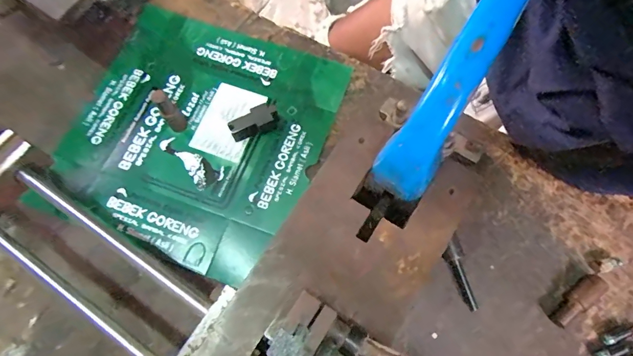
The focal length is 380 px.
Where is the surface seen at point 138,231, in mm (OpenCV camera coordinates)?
(-188, 57, 406)

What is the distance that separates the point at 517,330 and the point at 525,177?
16.0cm

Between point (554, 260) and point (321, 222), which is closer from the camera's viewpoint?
point (321, 222)

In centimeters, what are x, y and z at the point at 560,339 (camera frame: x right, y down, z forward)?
(23.2, 15.4, 36.5)

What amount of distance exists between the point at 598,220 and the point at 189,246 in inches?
16.92

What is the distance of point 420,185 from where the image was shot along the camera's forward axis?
285 millimetres

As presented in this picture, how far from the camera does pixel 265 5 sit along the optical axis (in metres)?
1.364

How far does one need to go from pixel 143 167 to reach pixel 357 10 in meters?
0.380

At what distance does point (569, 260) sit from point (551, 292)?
0.131ft

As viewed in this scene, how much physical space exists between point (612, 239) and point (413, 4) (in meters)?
0.350

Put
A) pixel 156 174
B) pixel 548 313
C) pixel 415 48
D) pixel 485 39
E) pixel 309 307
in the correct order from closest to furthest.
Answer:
pixel 309 307 → pixel 485 39 → pixel 548 313 → pixel 156 174 → pixel 415 48

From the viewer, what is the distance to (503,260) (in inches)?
15.39

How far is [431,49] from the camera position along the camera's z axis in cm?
49.9

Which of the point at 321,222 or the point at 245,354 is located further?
the point at 321,222

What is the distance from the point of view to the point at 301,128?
44.6 cm

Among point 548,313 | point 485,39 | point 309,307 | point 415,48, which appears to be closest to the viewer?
point 309,307

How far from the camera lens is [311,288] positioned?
0.894 ft

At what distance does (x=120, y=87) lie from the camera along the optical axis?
0.472m

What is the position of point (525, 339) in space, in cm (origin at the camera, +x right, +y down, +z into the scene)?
(20.0, 15.5, 36.8)

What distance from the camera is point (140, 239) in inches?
15.86

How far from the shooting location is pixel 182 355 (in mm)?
268
